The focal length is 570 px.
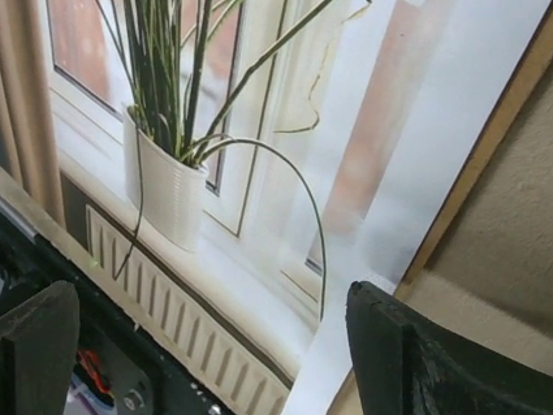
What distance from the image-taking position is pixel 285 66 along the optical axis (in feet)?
0.506

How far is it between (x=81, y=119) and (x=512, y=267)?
18.3 cm

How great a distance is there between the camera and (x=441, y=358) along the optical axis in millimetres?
94

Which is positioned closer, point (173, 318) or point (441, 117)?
point (441, 117)

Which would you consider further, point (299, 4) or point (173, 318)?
point (173, 318)

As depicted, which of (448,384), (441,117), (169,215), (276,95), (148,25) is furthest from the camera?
(169,215)

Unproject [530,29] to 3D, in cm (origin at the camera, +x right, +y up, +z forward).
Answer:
(4.7, 3.3, 11.2)

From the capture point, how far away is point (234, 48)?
0.163 m

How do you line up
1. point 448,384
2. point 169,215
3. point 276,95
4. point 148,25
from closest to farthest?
point 448,384 < point 276,95 < point 148,25 < point 169,215

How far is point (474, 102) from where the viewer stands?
4.92 inches

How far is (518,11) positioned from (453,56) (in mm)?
15

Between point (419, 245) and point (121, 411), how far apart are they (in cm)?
30.3

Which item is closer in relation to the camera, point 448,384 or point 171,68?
point 448,384

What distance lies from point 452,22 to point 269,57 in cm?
5.2

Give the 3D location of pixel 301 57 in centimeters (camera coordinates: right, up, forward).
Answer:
(0.6, 3.8, 14.9)

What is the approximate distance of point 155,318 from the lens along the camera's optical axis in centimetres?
28.7

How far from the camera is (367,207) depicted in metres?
0.158

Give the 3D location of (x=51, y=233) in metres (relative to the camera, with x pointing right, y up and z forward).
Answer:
(-0.138, -0.016, 0.334)

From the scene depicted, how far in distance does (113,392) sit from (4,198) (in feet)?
0.497

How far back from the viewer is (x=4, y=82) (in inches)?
11.00

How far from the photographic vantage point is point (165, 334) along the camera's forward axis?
0.942 feet

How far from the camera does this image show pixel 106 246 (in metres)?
0.288

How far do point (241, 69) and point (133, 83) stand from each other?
0.058 meters
